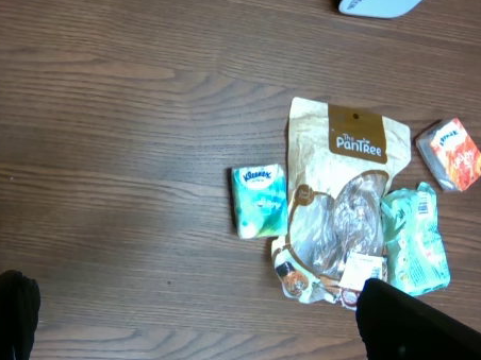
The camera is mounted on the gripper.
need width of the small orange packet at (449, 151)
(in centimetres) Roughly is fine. Something like 6 cm.
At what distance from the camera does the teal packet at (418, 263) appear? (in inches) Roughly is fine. 15 in or so.
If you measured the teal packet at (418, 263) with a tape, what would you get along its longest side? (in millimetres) Best guess, 118 mm.
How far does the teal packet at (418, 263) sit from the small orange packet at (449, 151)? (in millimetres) ~137 mm
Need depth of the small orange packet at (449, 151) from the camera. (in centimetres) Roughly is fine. I'd say 40 cm.
